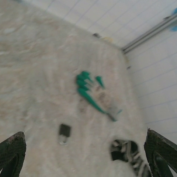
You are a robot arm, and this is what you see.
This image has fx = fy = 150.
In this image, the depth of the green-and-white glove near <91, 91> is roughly 490 millimetres.
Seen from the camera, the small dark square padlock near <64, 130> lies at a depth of 378 millimetres.
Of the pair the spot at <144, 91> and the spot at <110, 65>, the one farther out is the spot at <144, 91>.
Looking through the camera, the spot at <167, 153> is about 72 millimetres away.
